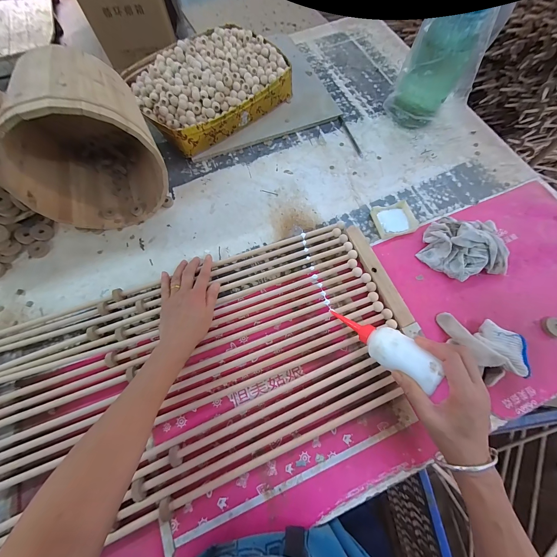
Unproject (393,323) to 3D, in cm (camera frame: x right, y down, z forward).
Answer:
(20.1, 7.9, 42.6)

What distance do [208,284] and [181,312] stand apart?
73 mm

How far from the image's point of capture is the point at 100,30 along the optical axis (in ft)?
4.583

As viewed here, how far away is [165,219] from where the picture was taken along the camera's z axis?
0.522m

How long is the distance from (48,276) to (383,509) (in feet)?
3.883

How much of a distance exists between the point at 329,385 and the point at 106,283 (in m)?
0.452

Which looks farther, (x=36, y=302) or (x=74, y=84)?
(x=36, y=302)

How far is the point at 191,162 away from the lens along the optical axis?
22.81 inches

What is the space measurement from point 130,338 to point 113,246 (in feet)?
0.662

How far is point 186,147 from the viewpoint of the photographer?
21.60 inches

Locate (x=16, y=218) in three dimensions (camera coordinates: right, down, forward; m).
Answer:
(-0.504, -0.115, 0.476)

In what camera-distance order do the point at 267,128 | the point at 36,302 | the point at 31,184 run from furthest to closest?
the point at 267,128 > the point at 36,302 > the point at 31,184

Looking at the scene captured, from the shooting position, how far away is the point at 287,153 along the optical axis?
588 mm

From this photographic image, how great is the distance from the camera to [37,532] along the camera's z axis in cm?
22.0

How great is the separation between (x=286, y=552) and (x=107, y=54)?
2.311 meters

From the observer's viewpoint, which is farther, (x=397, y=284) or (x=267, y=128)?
(x=267, y=128)

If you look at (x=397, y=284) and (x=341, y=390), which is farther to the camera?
(x=397, y=284)

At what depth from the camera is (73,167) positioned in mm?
521

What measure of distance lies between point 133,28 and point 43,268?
1.754 metres

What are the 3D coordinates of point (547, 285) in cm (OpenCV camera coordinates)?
(49.5, 1.4, 44.9)

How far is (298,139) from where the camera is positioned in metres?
0.603

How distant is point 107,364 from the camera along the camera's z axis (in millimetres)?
404

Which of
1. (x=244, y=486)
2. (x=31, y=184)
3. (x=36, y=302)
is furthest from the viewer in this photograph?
(x=36, y=302)
